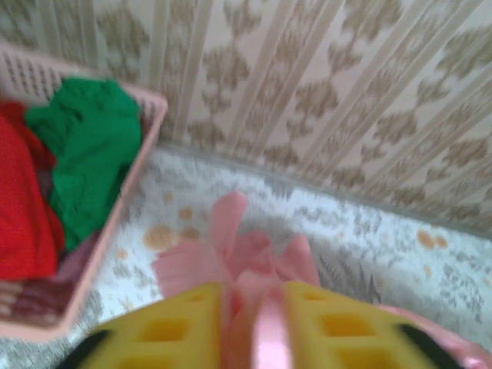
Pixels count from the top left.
### Relative to the green t-shirt @ 88,154, is steering to the right a move toward or away from it?
away from

### For the green t-shirt @ 88,154 to come early in a sideways sweep across the picture, which side should the sweep start on, left or right?
left

### To move the red t-shirt @ 23,208 closer to the middle of the picture, which way would it have to go, left or right?
right

